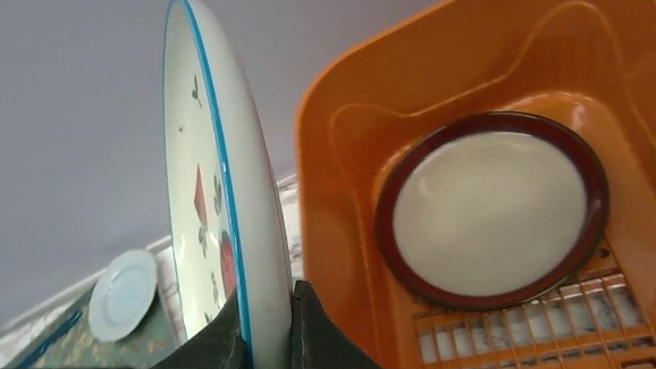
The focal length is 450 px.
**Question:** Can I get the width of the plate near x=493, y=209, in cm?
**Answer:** 20.2cm

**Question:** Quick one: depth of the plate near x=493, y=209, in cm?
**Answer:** 41.0cm

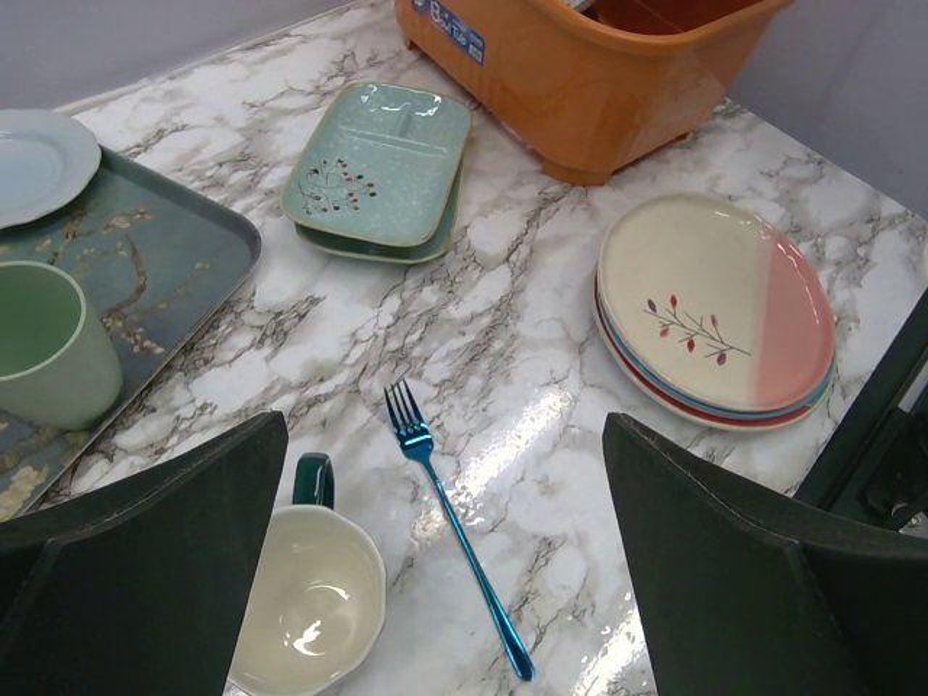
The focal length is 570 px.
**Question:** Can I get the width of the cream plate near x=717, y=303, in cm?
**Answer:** 20.6cm

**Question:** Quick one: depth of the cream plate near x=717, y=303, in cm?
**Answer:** 47.0cm

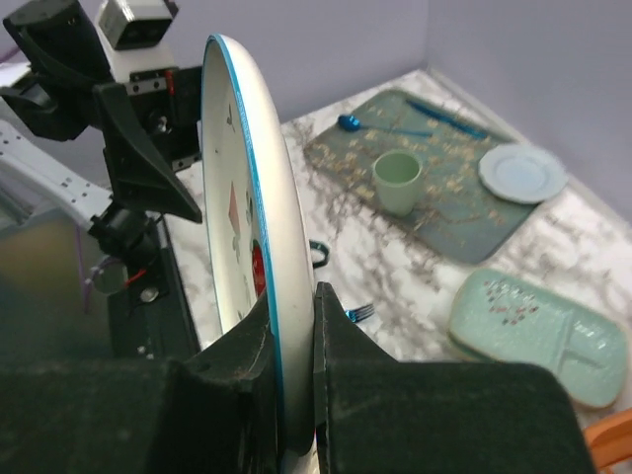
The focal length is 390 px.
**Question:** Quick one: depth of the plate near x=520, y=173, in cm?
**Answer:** 72.2cm

